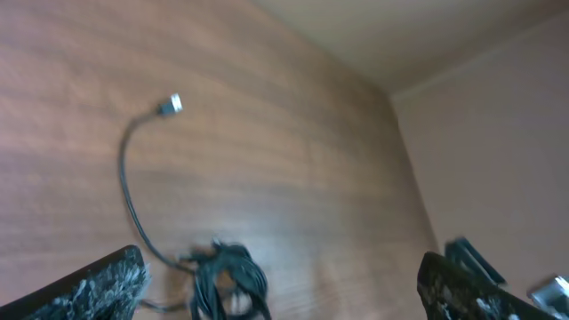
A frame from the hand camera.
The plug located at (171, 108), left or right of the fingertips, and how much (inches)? 5.4 to the left
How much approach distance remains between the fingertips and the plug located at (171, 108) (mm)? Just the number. 266
